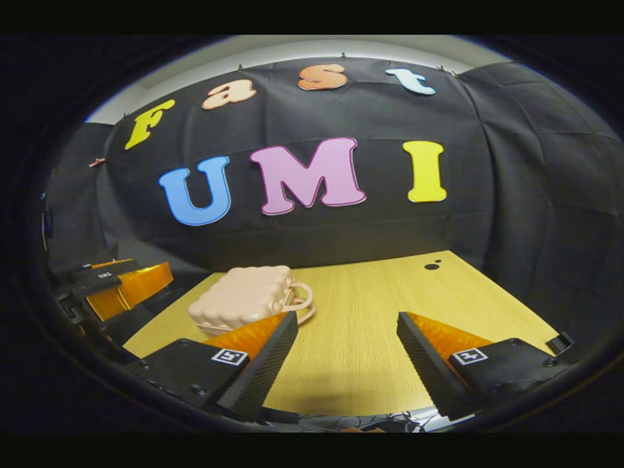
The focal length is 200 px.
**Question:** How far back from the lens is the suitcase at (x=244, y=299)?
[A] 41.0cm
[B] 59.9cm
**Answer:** A

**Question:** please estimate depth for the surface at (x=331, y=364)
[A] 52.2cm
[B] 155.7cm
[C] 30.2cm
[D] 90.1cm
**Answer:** C

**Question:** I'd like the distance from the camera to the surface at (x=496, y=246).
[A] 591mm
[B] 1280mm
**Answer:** A

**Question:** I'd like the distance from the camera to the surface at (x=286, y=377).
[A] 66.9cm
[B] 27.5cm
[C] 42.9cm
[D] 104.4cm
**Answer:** B

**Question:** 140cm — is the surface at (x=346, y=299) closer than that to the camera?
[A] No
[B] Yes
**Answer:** B

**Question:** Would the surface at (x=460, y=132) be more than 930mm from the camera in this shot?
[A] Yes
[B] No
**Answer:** B

